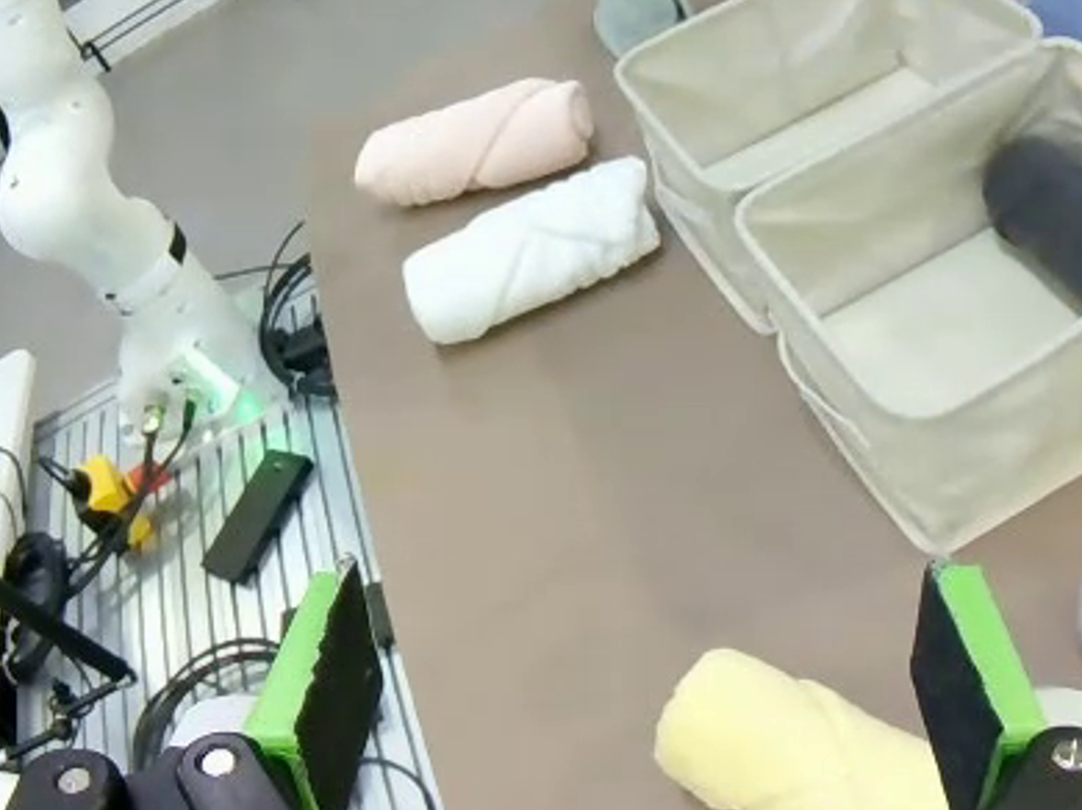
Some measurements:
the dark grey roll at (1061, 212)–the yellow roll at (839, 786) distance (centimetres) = 41
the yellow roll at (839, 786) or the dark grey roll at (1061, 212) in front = yellow roll
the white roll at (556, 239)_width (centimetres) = 8
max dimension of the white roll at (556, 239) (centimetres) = 20
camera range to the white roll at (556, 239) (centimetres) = 79
